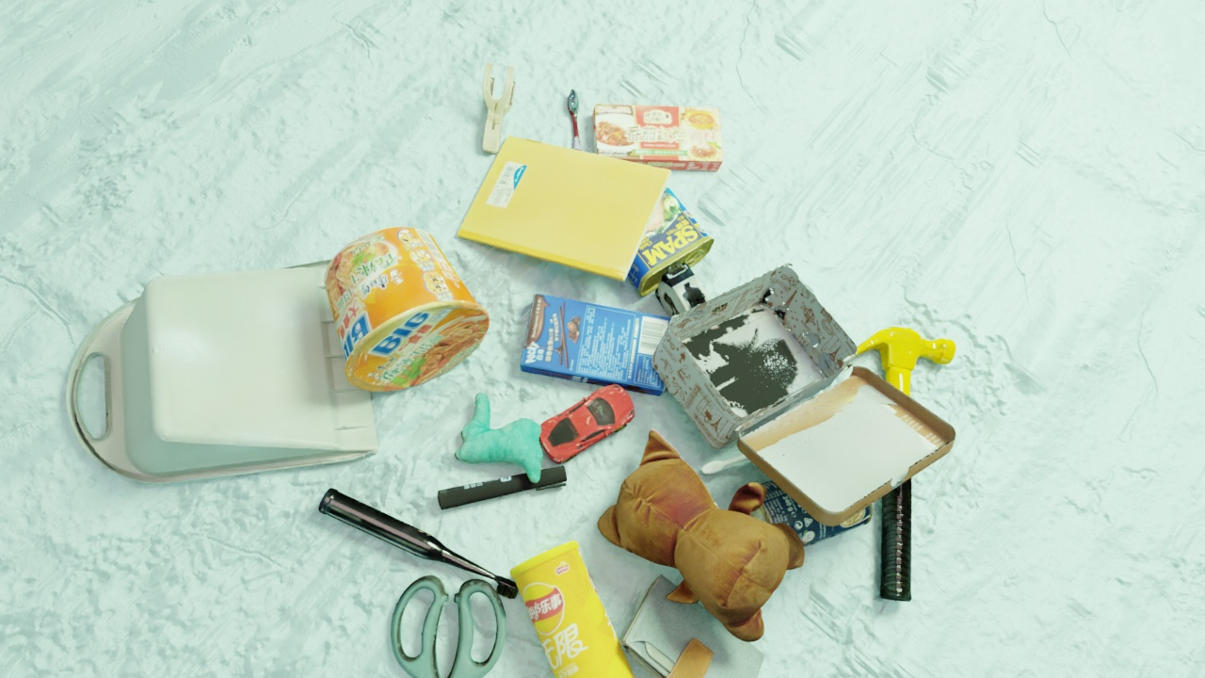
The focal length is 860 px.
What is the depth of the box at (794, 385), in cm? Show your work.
Opposite edges: (699, 304), (891, 490)
True span across the view ≈ 26.8 cm
Span in the image = √((891 - 699)² + (490 - 304)²) = 267 px
Distance from the camera = focal length · true span / span in the image = 860 · 26.8 / 267 = 86.3 cm
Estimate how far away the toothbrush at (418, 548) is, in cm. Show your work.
Opposite edges: (321, 499), (518, 589)
True span across the view ≈ 21.3 cm
Span in the image = √((518 - 321)² + (589 - 499)²) = 217 px
Distance from the camera = focal length · true span / span in the image = 860 · 21.3 / 217 = 84.4 cm
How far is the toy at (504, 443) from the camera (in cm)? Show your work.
Opposite edges: (462, 430), (543, 454)
True span across the view ≈ 8.7 cm
Span in the image = √((543 - 462)² + (454 - 430)²) = 84 px
Distance from the camera = focal length · true span / span in the image = 860 · 8.7 / 84 = 89.1 cm
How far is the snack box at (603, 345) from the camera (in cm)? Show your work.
Opposite edges: (520, 360), (664, 386)
True span across the view ≈ 15.9 cm
Span in the image = √((664 - 520)² + (386 - 360)²) = 146 px
Distance from the camera = focal length · true span / span in the image = 860 · 15.9 / 146 = 93.7 cm
